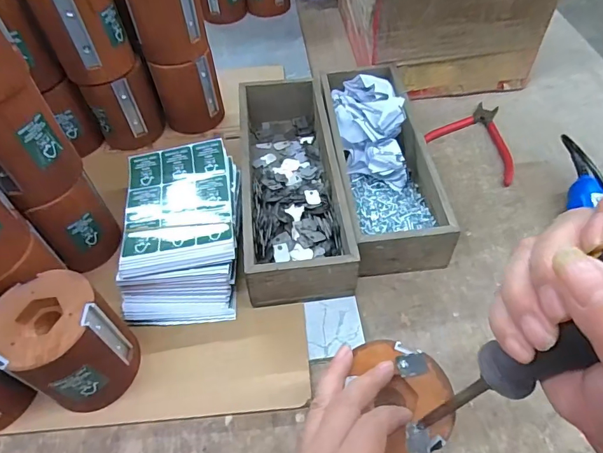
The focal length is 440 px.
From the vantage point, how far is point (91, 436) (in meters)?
0.36

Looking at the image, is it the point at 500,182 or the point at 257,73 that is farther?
the point at 257,73

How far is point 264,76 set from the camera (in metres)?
0.66

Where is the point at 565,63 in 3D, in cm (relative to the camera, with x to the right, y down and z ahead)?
(40.2, -24.9, 66.4)

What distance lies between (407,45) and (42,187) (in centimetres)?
44.6

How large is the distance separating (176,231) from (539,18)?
498mm

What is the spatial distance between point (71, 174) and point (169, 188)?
0.293 ft

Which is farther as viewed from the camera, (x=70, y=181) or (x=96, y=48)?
(x=96, y=48)

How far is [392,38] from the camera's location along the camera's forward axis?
54.8cm

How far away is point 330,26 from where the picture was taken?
2.484 feet

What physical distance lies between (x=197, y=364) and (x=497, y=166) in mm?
412

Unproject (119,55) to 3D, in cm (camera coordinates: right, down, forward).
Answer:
(-20.4, -19.3, 49.0)

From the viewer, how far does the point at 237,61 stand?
2.322 ft

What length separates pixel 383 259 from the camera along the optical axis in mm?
429

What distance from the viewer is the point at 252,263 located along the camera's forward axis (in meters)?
0.38

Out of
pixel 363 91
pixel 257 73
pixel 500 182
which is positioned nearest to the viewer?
pixel 500 182

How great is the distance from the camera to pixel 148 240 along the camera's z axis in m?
0.40

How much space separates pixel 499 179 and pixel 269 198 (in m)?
0.28

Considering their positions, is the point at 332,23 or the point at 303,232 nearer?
the point at 303,232

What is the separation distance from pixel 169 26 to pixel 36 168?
22.9 cm

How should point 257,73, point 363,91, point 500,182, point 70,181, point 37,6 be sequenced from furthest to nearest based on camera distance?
point 257,73, point 363,91, point 500,182, point 37,6, point 70,181

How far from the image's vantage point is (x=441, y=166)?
21.35 inches

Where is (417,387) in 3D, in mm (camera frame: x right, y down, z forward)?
(76, 105, 284)
